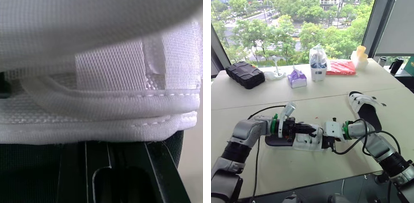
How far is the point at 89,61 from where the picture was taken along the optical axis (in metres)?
0.071

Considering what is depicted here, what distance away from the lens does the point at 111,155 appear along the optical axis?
0.068 meters

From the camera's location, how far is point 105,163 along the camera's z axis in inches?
2.56

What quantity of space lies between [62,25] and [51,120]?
0.092ft

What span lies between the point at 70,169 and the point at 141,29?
4.8cm

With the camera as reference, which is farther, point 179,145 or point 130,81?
point 179,145

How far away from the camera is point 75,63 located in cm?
7.0

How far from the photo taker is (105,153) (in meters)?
0.068

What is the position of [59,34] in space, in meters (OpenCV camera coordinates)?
(-0.012, -0.020, 0.069)

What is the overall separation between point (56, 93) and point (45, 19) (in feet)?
0.072

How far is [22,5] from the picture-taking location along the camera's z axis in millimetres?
69

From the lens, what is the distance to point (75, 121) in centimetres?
6.9

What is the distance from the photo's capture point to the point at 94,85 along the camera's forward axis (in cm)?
6.9

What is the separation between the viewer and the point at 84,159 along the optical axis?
67 mm

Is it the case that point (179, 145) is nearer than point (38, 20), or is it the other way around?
point (38, 20)

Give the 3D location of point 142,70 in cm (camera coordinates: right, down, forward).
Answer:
(1.3, -1.0, 7.5)

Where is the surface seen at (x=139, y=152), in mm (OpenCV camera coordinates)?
(11, 15, 70)

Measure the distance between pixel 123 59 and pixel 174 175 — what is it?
0.036 meters

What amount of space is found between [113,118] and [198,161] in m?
0.090

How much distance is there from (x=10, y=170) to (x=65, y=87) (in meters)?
0.039
